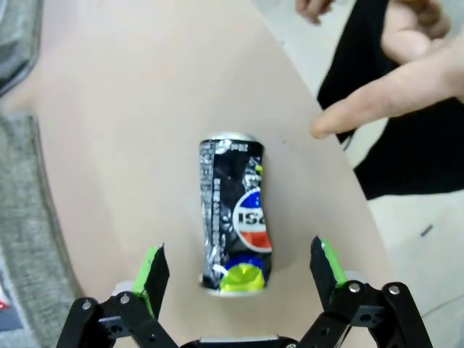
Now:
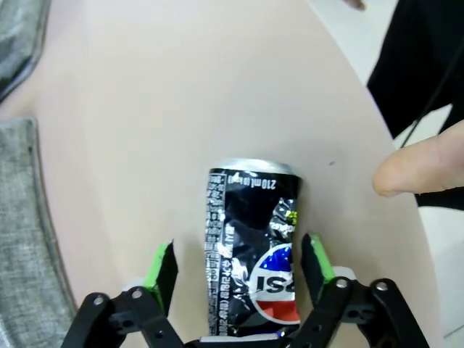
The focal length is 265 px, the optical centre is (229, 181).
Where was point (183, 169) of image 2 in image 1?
[173, 150]
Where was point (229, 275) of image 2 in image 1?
[218, 213]
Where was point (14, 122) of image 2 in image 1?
[19, 116]
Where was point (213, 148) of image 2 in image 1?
[196, 134]
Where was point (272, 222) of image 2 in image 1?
[246, 174]
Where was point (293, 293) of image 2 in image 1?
[264, 225]
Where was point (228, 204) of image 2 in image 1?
[216, 163]
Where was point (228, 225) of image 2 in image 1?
[215, 177]
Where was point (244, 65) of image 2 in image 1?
[219, 73]
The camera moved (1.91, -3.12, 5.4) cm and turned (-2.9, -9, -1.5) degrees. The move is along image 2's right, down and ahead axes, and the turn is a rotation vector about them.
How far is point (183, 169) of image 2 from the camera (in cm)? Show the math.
Match in image 1: (173, 150)
Lens distortion: small
Without the rotation = (173, 150) rotated by (2.9, 9, 1.5) degrees = (216, 136)
Shift in x = 216 - 183 = 33 px
Pixels from centre = 216 - 229 = -13 px
Depth = (focal length * move right - pixels from centre * move ahead) / shift = (265 * 1.91 - (-13) * 5.4) / 33 = (506.15 - (-70.2)) / 33 = 576.35 / 33 = 17.5 cm
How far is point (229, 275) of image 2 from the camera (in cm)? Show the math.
Match in image 1: (218, 213)
Lens distortion: small
Without the rotation = (218, 213) rotated by (2.9, 9, 1.5) degrees = (259, 200)
Shift in y = 200 - 275 = -75 px
Pixels from centre = 200 - 181 = 19 px
Depth = (focal length * move down - pixels from centre * move ahead) / shift = (265 * (-3.12) - 19 * 5.4) / (-75) = (-826.8 - 102.6) / (-75) = -929.4 / (-75) = 12.4 cm
